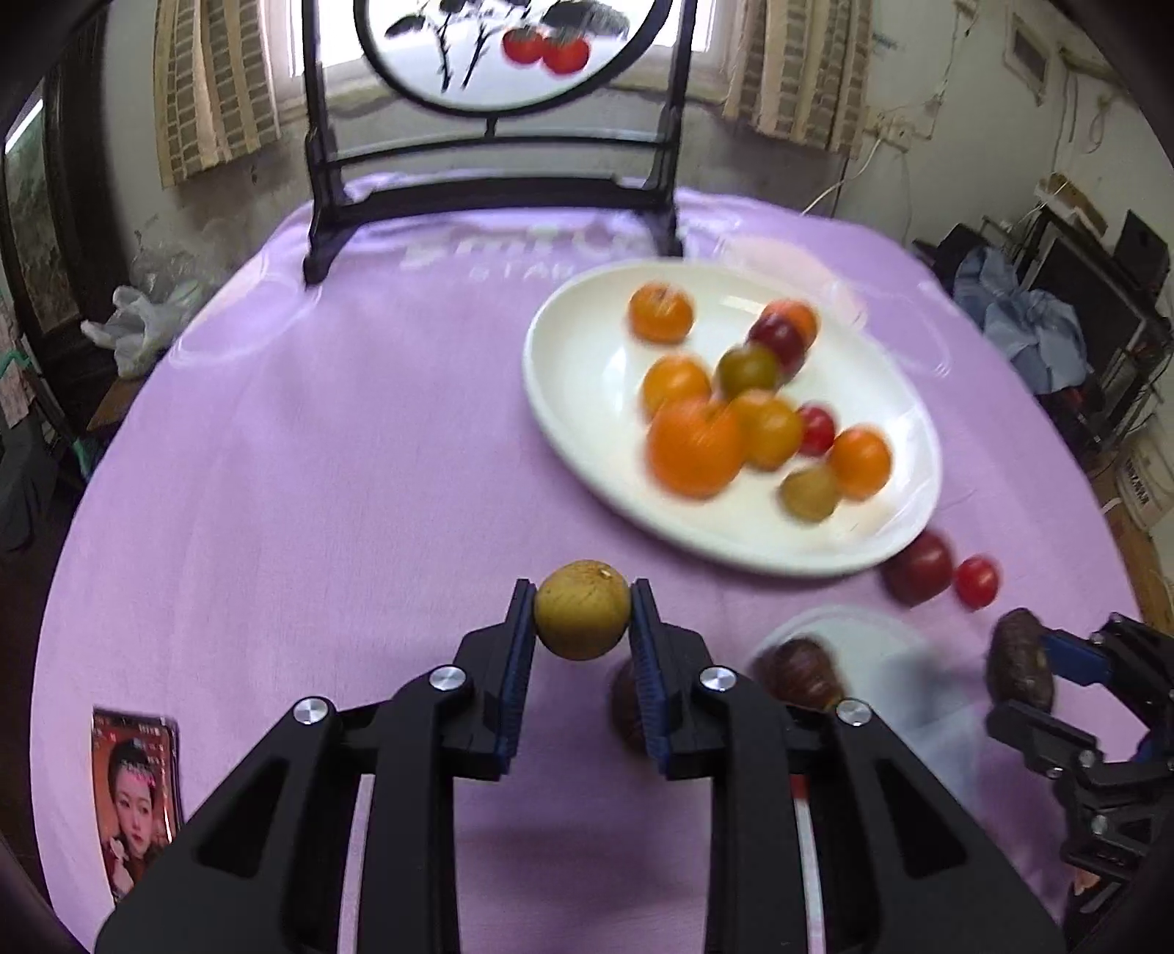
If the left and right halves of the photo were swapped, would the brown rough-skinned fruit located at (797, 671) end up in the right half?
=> No
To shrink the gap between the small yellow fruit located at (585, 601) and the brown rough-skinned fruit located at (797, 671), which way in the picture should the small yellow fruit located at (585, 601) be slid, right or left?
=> Right
